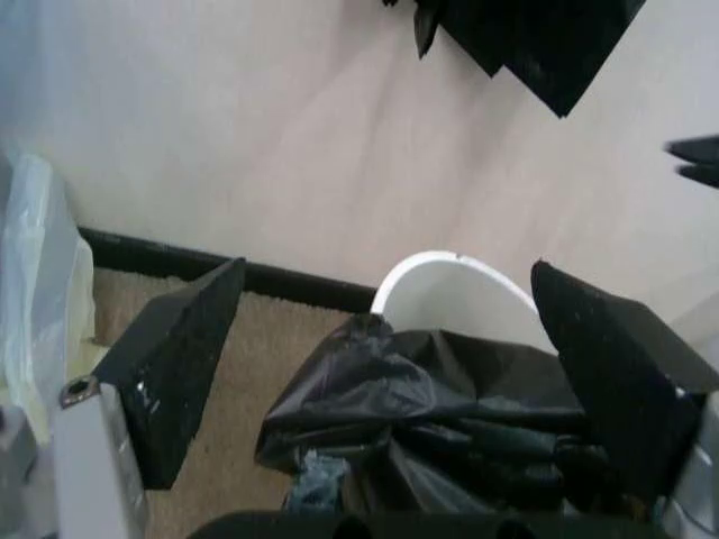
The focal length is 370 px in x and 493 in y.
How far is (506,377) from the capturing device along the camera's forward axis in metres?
0.275

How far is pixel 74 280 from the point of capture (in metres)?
0.405

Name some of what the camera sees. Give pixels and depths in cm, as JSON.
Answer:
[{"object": "bag", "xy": [451, 422], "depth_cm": 25.8}]

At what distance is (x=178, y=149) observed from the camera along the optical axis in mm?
471

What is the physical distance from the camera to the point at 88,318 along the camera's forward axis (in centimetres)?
44.7

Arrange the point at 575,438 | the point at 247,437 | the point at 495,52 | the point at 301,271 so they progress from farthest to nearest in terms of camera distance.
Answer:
the point at 301,271
the point at 247,437
the point at 495,52
the point at 575,438

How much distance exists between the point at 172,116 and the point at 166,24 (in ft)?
0.273

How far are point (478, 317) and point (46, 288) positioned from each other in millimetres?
472

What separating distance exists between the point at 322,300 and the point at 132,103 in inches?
14.08

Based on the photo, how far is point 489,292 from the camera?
0.426m

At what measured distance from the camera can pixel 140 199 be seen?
0.505m

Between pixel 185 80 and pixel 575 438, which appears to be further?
pixel 185 80

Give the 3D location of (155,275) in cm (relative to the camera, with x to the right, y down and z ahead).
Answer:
(-31.6, 0.7, 56.9)

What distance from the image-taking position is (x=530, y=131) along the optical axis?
0.524 m

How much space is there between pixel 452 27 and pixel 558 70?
0.397ft

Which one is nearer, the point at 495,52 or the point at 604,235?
the point at 495,52

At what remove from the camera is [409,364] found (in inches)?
10.52

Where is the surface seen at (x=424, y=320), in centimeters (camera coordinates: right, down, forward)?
(8.1, 4.6, 44.1)
